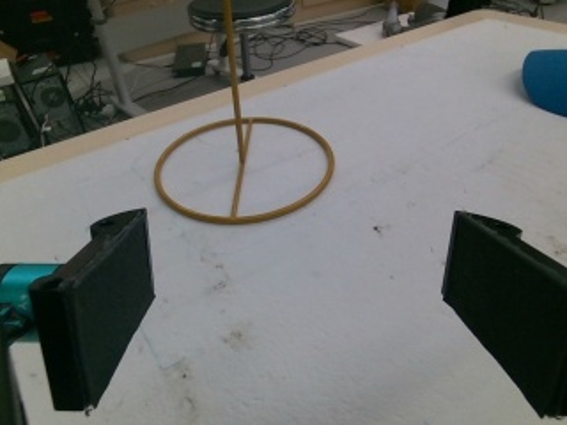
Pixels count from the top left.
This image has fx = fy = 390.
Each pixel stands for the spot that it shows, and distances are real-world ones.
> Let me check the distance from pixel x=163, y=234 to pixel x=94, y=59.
Around 264.8cm
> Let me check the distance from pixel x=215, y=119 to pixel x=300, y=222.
Around 19.3cm
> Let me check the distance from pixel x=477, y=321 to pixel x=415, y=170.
Around 26.1cm
